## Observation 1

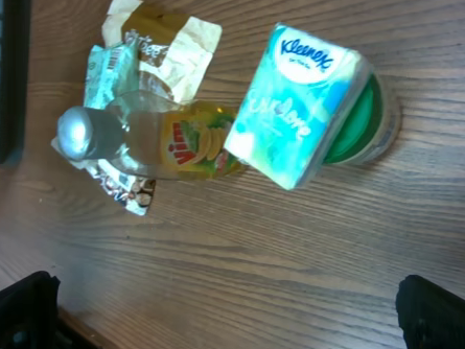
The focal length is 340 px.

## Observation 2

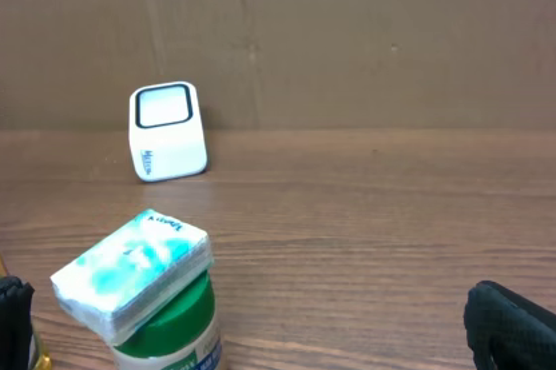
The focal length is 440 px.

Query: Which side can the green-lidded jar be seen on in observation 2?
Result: left
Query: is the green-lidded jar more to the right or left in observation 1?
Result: right
